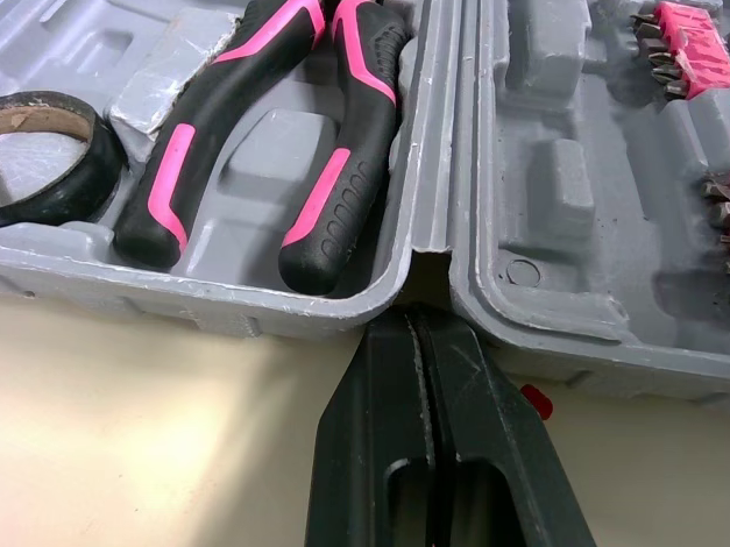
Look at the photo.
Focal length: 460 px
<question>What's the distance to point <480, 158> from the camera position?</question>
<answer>The camera is 0.089 meters from point <480, 158>.</answer>
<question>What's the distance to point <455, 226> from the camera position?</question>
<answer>The camera is 0.081 meters from point <455, 226>.</answer>
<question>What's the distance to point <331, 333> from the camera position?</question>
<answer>The camera is 0.086 meters from point <331, 333>.</answer>
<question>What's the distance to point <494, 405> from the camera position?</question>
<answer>The camera is 0.060 meters from point <494, 405>.</answer>
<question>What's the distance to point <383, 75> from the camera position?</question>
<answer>The camera is 0.112 meters from point <383, 75>.</answer>
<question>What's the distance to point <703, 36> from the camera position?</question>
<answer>The camera is 0.132 meters from point <703, 36>.</answer>
